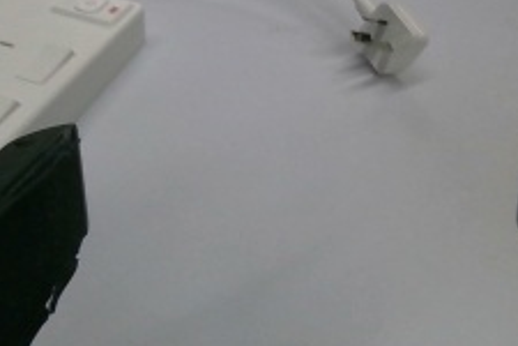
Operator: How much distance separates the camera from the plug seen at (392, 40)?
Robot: The camera is separated from the plug seen at (392, 40) by 29.7 cm.
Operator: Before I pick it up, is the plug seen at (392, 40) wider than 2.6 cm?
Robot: Yes
